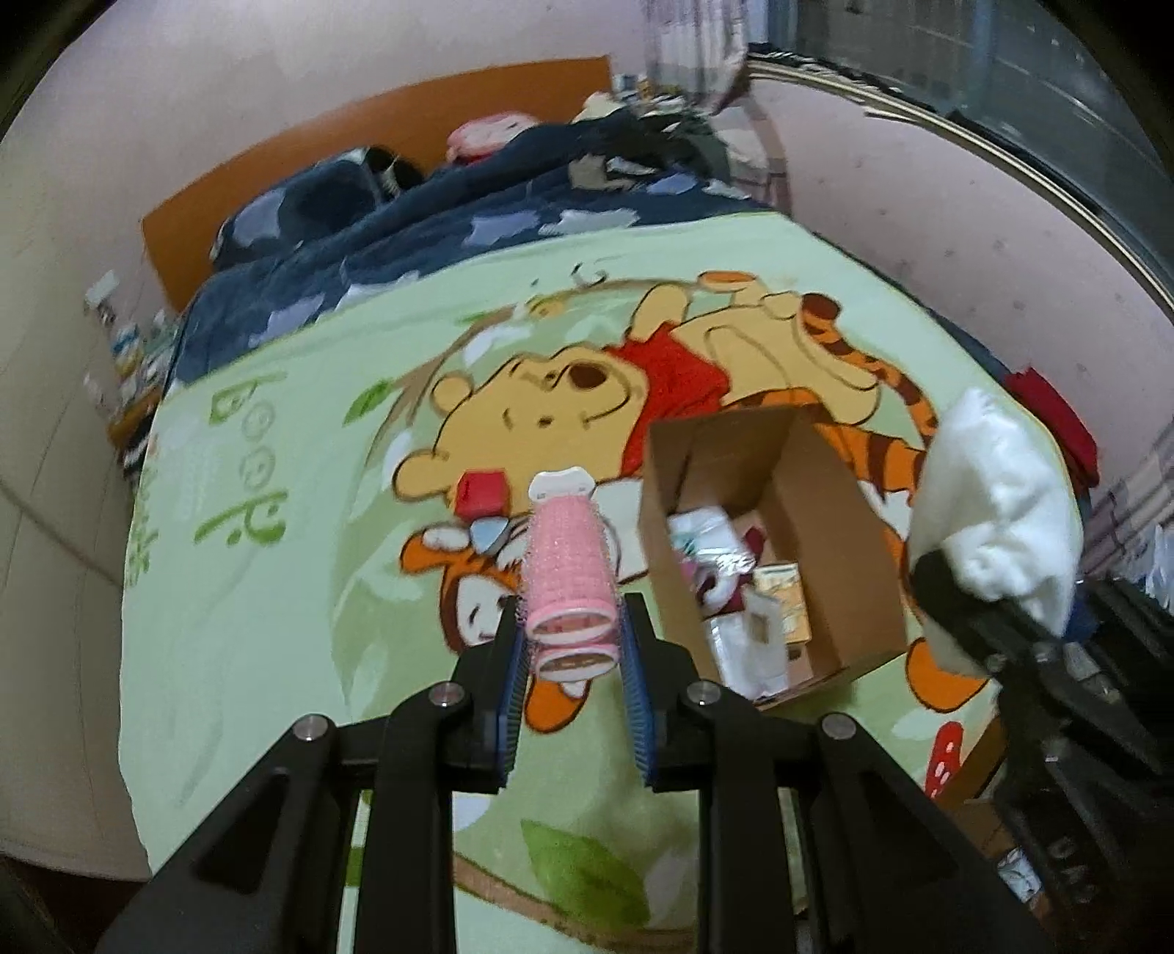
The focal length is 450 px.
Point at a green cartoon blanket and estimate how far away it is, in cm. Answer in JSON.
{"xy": [303, 568], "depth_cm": 47.7}
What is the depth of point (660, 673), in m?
0.086
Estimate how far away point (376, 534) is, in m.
0.502
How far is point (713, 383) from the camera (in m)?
0.599
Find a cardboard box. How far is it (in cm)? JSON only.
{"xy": [764, 465], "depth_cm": 41.7}
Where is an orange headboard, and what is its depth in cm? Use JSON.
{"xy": [409, 120], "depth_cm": 110.4}
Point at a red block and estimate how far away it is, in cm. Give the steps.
Pixel: (483, 492)
Edge pixels: (454, 497), (509, 495)
Span in the image = √((509 − 454)² + (497 − 495)²) = 55 px
Real span ≈ 6.1 cm
Depth = focal length × real span ÷ span in the image = 450 × 6.1 ÷ 55 = 49.9 cm
